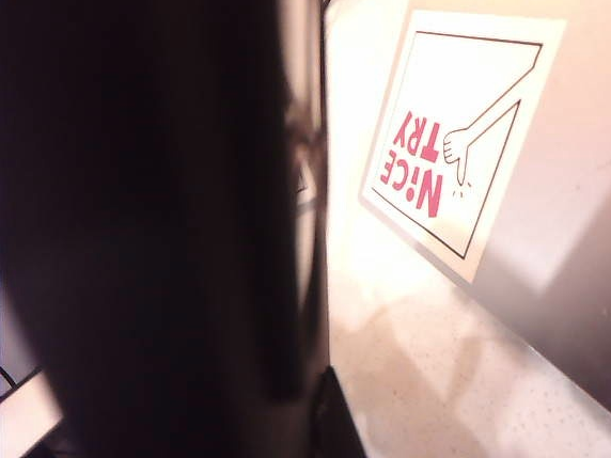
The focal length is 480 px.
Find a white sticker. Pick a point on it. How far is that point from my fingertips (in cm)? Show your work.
Where the fingertips would meet: at (301, 389), depth ≈ 9.6 cm
White sticker: at (472, 73), depth ≈ 18.2 cm
Forward = object depth - fingertip depth = 18.2 - 9.6 = 8.6 cm
Right of the fingertips ≈ 5.6 cm
Down from the fingertips ≈ -8.5 cm
Total distance = √(forward² + right² + down²) = √(8.6² + 5.6² + (-8.5)²) = 13.3 cm
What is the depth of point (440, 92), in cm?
19.8
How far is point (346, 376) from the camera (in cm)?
29.2
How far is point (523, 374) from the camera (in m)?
0.174
